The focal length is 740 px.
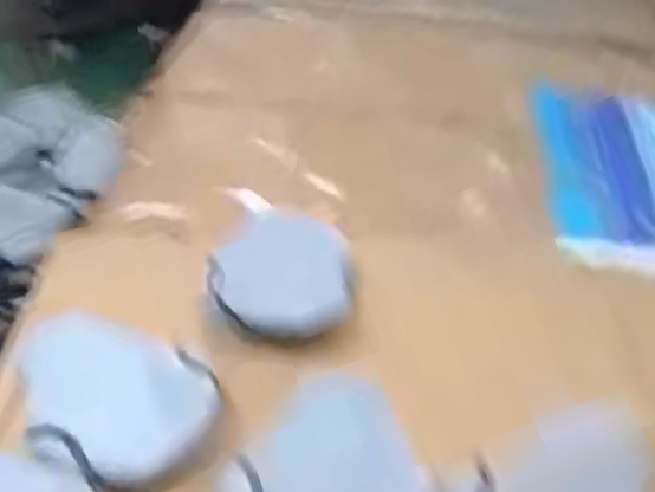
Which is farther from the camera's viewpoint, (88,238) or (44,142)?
(44,142)

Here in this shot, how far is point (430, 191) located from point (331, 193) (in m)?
0.150

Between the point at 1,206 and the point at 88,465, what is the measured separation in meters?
0.856

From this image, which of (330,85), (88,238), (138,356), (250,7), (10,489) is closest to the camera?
(10,489)

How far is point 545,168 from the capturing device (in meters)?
1.197

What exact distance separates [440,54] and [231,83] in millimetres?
448

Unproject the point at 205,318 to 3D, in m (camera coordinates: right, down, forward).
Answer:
(-0.160, 0.095, 0.951)

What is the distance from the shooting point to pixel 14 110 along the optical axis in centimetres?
169.9

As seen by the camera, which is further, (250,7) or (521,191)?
(250,7)

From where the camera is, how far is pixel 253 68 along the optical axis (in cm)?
150.1

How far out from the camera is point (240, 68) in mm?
1482

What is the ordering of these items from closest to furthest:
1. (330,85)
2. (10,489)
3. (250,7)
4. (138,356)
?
(10,489) < (138,356) < (330,85) < (250,7)

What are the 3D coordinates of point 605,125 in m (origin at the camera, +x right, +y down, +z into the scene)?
(0.422, -0.181, 1.239)

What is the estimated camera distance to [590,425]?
82.1 centimetres

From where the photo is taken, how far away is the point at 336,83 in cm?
154.2

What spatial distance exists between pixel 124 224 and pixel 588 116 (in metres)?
0.731

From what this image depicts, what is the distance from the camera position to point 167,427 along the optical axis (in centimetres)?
75.7

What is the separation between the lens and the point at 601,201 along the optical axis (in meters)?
1.215

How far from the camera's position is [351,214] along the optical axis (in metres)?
1.125

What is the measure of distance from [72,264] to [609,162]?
84.0 centimetres

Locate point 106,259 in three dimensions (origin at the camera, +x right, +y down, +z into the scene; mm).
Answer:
(-329, 20, 1076)

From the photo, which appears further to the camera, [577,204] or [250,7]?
[250,7]

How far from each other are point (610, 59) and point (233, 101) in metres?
0.745
